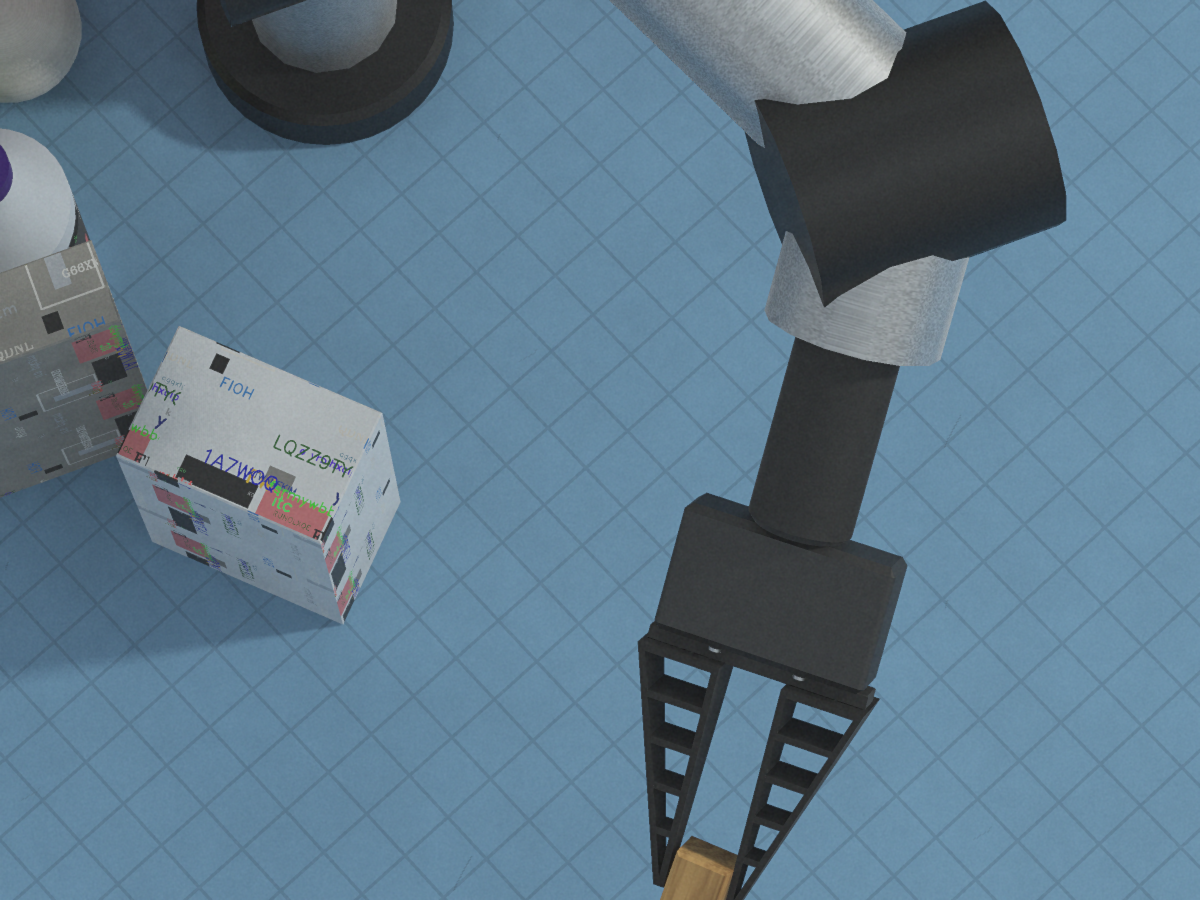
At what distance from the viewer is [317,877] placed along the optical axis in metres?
2.131

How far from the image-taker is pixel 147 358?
7.189 ft

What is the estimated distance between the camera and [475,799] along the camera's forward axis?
213.9cm

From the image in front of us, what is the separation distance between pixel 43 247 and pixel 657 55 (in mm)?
318

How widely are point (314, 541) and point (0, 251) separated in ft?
0.627

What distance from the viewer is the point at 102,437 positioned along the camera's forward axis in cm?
214.5

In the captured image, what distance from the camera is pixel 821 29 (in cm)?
175.3

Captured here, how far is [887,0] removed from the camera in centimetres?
223.1

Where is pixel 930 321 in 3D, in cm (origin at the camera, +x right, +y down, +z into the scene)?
(12.1, -4.7, 178.3)

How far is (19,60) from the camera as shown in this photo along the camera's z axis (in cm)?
216.9

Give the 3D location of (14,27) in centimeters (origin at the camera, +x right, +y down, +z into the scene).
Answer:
(-26.1, -18.8, 216.4)

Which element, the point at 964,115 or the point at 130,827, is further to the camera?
the point at 130,827

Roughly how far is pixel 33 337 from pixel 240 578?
8.14 inches

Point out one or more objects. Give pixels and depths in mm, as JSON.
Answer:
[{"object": "box", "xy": [261, 474], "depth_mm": 2018}]

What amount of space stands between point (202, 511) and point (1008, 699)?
0.371 metres

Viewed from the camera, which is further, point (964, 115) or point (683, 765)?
point (683, 765)

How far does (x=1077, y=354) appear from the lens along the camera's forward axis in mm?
2187
